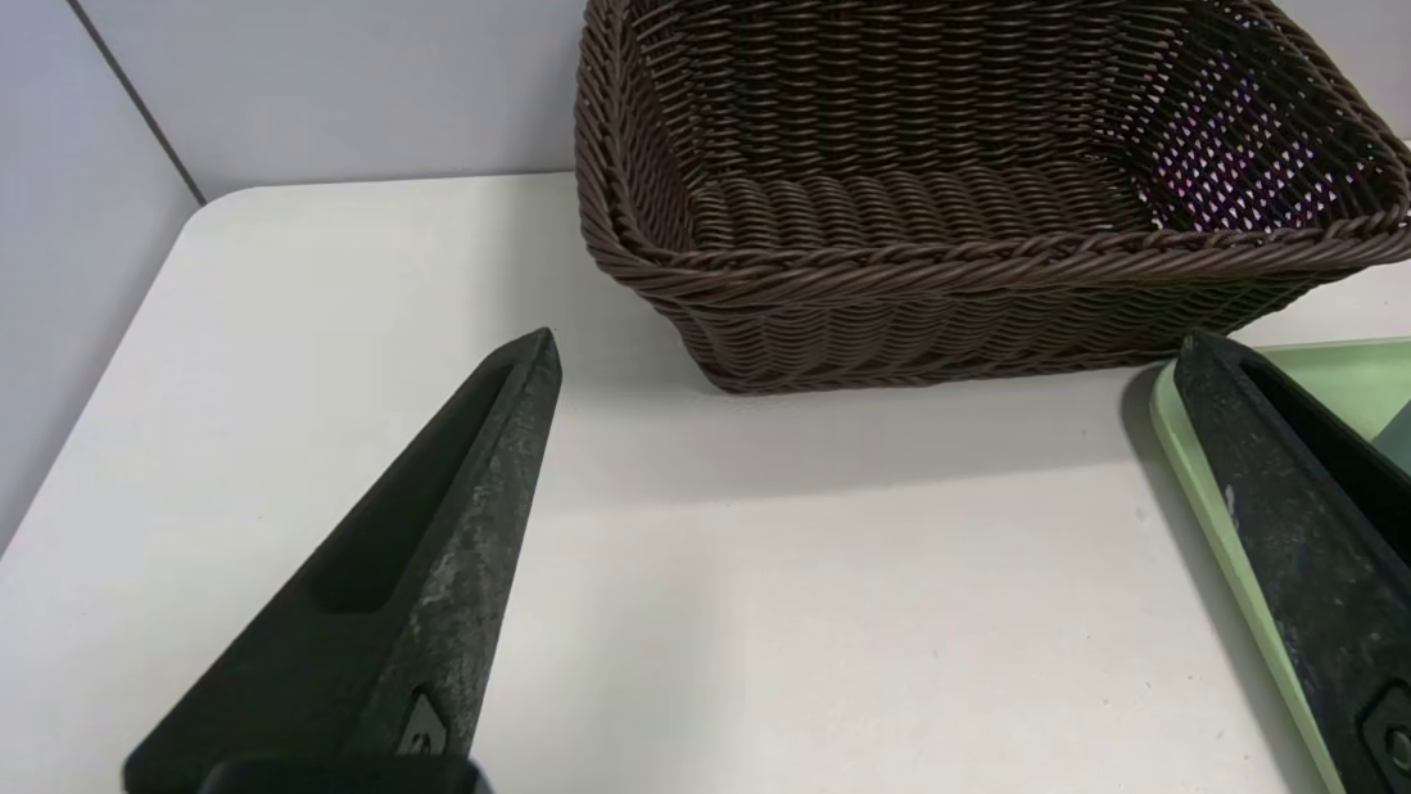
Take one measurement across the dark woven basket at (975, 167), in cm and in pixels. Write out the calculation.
Actual size ~ 29.0 cm
Edges: (580, 183), (1400, 144)
Size in pixels = sqrt((1400 - 580)**2 + (183 - 144)**2) = 821 px
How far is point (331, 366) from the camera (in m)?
0.343
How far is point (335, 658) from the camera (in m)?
0.067
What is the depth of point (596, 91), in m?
0.297
